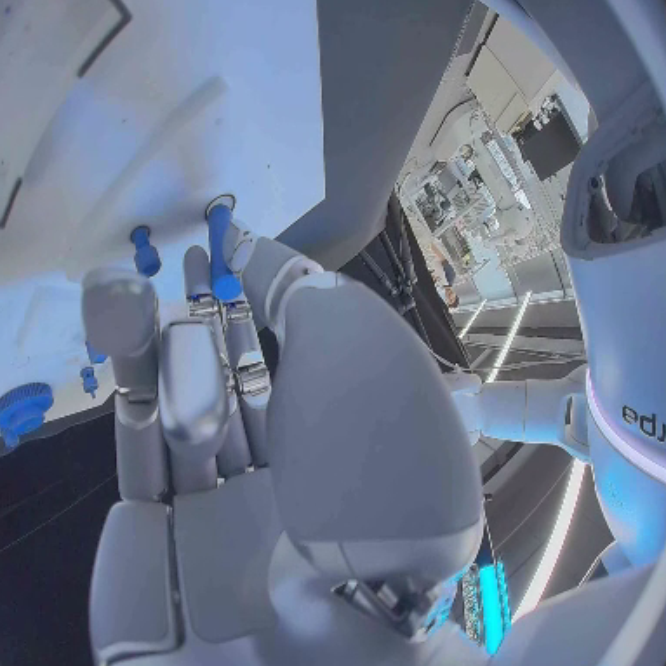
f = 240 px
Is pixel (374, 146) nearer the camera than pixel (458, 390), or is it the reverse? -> pixel (374, 146)
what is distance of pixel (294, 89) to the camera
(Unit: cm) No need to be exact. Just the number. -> 10
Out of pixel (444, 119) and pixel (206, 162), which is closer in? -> pixel (206, 162)
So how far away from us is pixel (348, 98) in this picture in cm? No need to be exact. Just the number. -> 13
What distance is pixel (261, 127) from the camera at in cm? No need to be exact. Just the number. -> 10
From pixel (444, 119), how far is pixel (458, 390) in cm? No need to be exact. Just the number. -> 241
